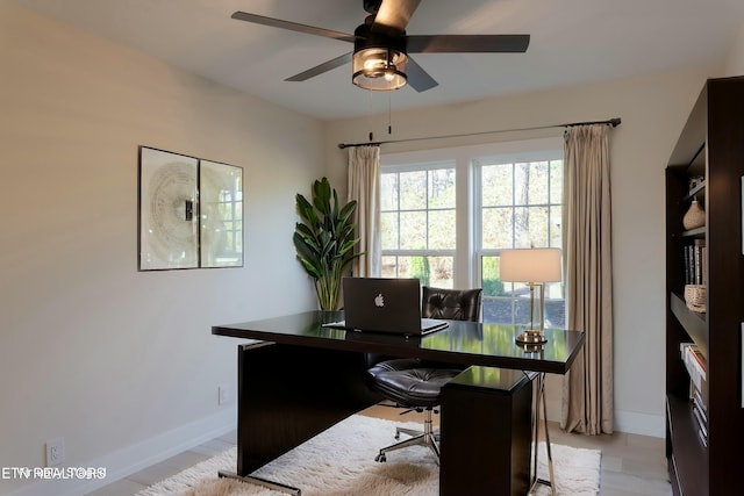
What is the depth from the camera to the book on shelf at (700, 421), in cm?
227.1
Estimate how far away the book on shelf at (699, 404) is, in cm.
232.0
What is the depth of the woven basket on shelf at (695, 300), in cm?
192.7
